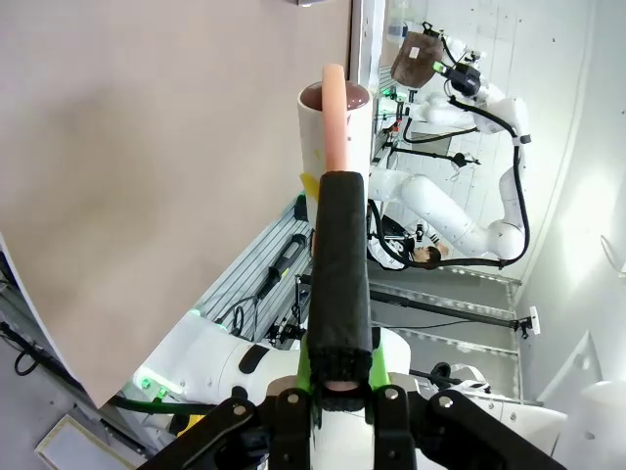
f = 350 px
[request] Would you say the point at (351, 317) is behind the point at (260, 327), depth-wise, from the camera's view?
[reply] No.
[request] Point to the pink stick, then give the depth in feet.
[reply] (335, 117), 0.5 feet
